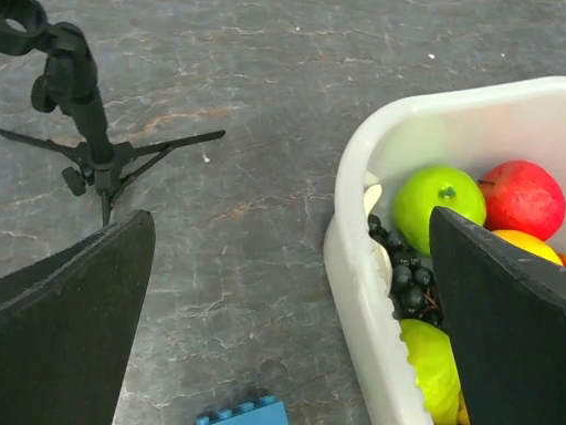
> In 'from the camera, the red apple at <524, 197> is on the ___ of the green apple at <439, 186>', which option is incorrect, left or right?
[A] left [B] right
[A] left
> If this photo were rotated a quarter turn counterclockwise, would the yellow fruit at <427, 341> end up above or below the red apple at <524, 197>?
[A] below [B] above
[A] below
> In standard image coordinates, is the x value of the yellow fruit at <427, 341> less than half the image width?
[A] no [B] yes
[A] no
> If you spun the picture half a turn, which of the green apple at <439, 186> or the yellow fruit at <427, 341> would sit lower in the frame?
[A] the green apple [B] the yellow fruit
[A] the green apple
